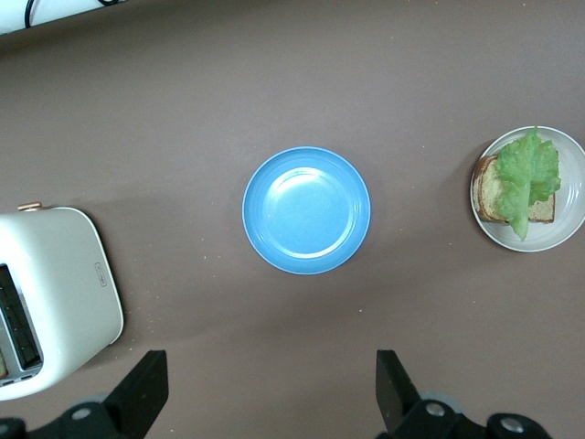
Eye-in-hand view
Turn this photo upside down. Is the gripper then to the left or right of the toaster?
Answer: left
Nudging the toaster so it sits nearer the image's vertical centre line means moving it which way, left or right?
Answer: right
